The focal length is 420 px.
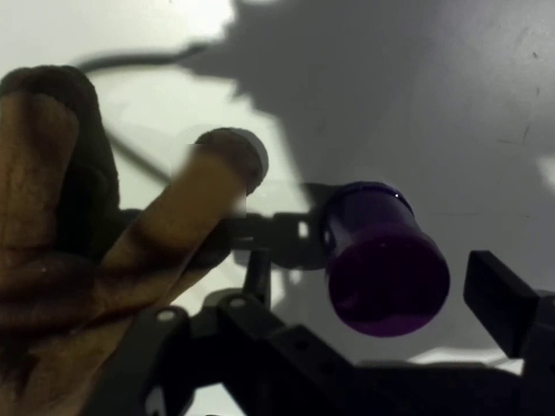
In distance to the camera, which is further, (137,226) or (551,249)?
(551,249)

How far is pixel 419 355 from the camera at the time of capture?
239 millimetres

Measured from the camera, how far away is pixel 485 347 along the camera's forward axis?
235 millimetres

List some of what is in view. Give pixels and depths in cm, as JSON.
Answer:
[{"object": "dark purple container", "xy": [387, 277], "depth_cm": 15.3}]

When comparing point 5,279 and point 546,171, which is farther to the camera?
point 546,171

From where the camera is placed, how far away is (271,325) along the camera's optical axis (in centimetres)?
10.8

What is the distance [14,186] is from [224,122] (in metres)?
0.084

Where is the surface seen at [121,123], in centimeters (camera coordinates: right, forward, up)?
(-6.9, 19.1, 3.8)

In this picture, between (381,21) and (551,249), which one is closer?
(381,21)

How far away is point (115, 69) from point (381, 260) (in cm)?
13.4

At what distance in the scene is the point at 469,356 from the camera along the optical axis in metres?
0.238

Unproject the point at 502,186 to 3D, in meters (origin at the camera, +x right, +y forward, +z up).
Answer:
(0.106, 0.196, 0.010)

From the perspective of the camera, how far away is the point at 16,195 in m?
0.150

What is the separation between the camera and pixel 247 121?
189mm

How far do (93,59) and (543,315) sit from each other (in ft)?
0.611

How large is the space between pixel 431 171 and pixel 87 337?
6.21 inches

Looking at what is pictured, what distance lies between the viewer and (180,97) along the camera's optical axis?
0.608ft

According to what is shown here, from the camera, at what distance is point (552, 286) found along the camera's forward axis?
0.218 metres
